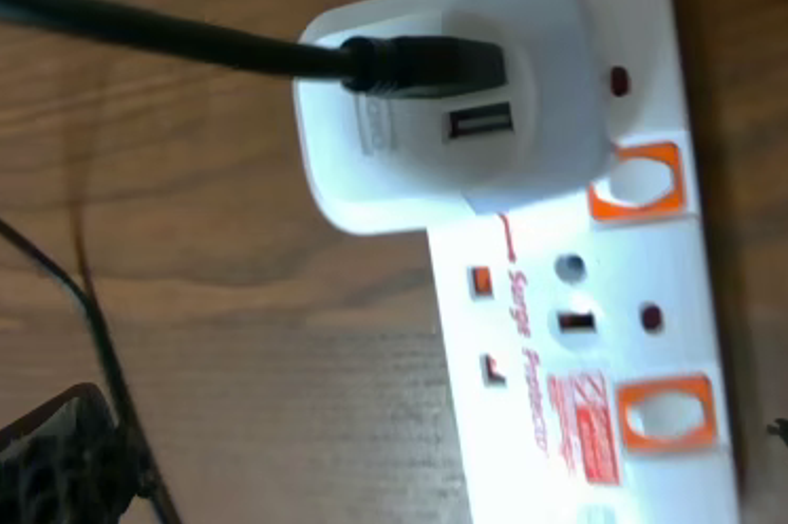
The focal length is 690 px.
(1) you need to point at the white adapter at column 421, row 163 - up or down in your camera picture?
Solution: up
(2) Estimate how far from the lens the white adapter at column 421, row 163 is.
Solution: 13.8 centimeters
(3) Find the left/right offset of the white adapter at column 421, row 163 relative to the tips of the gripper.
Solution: 0.3 centimeters left
